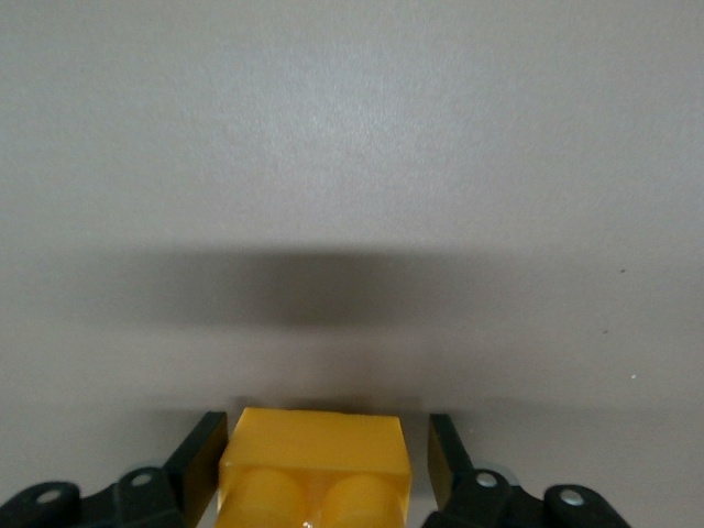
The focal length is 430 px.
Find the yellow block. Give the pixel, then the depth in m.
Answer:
(316, 469), 0.134 m

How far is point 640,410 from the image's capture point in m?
0.18

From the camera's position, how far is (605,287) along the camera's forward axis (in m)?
0.17

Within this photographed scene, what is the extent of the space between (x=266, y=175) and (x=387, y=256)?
0.179ft

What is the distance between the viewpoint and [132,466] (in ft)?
0.56

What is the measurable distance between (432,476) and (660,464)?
11.2 cm

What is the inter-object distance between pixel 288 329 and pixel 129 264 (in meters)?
0.07

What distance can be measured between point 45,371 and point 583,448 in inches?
8.69

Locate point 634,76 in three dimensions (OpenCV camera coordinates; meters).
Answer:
(0.103, -0.071, 0.157)

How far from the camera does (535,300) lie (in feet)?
0.55

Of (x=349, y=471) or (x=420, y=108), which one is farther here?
(x=420, y=108)

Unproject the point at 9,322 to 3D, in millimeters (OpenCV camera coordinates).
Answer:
(-132, 21, 161)

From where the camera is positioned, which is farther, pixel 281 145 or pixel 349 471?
pixel 281 145

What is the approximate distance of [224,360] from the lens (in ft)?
0.55

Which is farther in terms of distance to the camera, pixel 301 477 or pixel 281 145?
pixel 281 145

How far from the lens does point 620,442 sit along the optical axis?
0.588ft

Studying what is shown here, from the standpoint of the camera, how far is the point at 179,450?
0.411ft

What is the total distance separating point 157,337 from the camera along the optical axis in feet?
0.54
